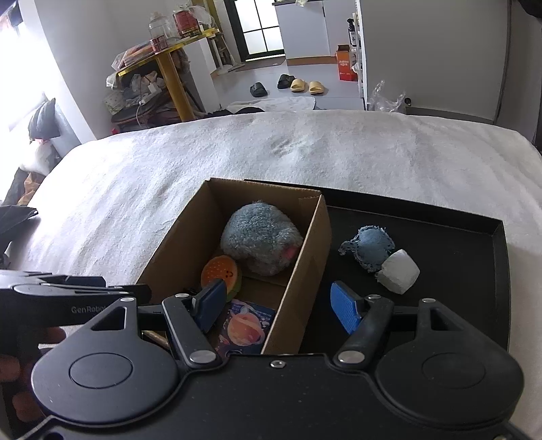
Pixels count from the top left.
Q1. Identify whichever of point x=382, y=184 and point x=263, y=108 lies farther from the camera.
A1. Point x=263, y=108.

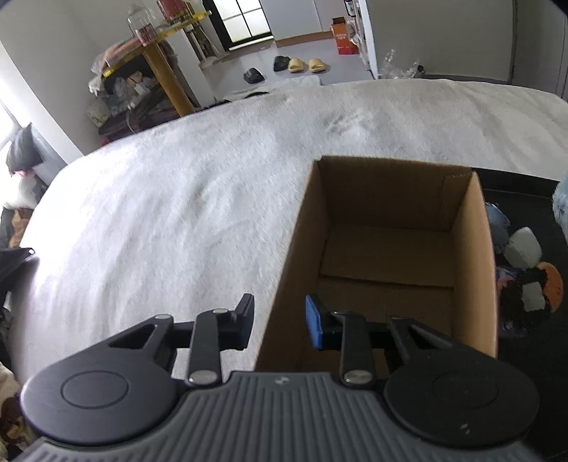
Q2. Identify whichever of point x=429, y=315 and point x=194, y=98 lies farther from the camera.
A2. Point x=194, y=98.

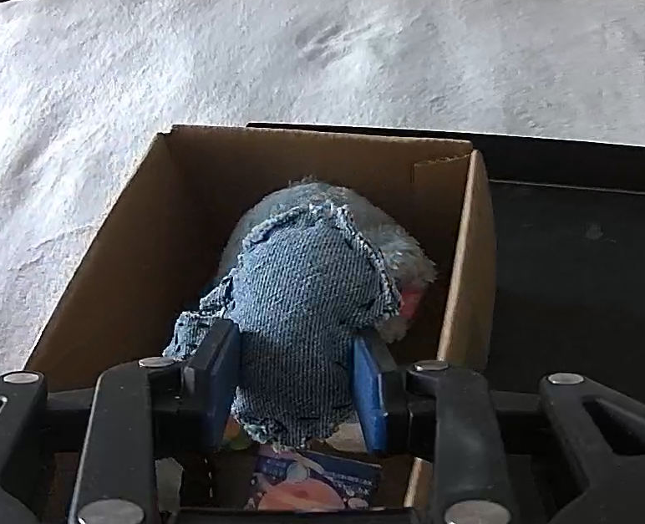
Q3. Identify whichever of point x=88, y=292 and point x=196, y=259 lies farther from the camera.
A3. Point x=196, y=259.

